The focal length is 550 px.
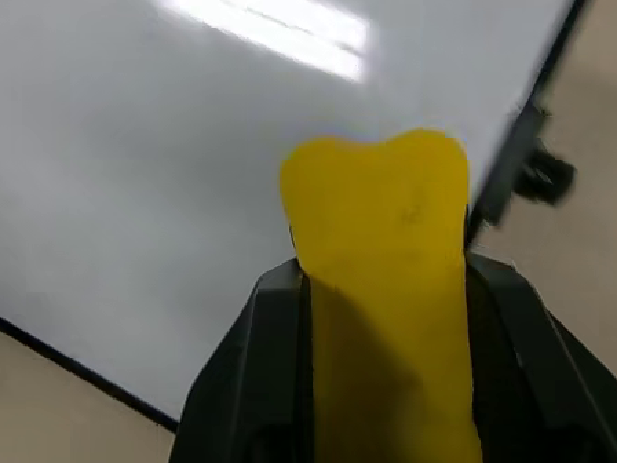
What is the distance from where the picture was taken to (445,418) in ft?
0.266

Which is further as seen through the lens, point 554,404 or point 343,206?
point 343,206

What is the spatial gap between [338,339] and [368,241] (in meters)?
0.017

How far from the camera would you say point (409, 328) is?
0.085 metres

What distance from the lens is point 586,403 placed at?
0.062 metres

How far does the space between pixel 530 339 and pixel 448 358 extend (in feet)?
0.056

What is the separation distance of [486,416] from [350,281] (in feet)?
0.093

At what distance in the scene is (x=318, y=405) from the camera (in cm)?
8.4

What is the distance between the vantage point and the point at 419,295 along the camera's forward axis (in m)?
0.086

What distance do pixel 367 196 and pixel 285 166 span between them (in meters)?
0.016

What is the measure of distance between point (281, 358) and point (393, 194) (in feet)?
0.120

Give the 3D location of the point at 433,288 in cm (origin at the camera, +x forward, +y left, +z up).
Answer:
(8.6, -2.0, -0.9)

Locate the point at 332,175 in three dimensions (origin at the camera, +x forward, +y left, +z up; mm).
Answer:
(93, -4, 10)

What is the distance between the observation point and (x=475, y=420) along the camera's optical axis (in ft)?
0.265

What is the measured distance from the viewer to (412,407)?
8.2 cm

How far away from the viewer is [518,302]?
7.6cm

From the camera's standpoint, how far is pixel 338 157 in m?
0.094

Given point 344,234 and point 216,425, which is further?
point 344,234

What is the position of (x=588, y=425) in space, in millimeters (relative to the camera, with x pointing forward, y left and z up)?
(60, -32, -22)

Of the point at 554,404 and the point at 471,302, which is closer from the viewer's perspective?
the point at 554,404
